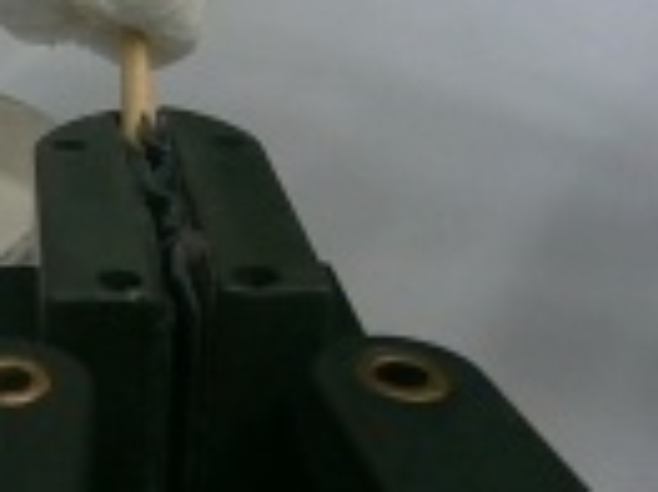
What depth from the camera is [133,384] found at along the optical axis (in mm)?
79

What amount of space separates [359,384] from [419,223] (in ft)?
0.770

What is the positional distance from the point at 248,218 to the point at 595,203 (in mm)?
256

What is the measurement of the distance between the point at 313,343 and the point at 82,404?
0.061 feet

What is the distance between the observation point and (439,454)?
0.228 ft

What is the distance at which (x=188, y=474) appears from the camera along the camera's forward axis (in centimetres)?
8.3

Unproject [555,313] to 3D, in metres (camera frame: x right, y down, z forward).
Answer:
(0.053, 0.016, 0.294)

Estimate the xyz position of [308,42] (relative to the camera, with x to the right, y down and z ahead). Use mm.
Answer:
(-7, -67, 368)

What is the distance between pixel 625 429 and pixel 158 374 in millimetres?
207

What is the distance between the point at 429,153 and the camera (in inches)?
13.15

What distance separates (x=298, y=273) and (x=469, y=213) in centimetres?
23.9

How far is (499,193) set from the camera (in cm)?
32.7

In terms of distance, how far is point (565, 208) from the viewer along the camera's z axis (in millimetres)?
328

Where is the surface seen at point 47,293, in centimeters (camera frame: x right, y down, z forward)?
(-2.0, 0.4, 7.7)

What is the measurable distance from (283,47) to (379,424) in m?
0.302

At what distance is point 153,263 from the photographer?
0.274 ft

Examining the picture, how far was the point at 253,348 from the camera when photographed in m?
0.080

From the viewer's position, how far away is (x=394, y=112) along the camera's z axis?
0.347 metres
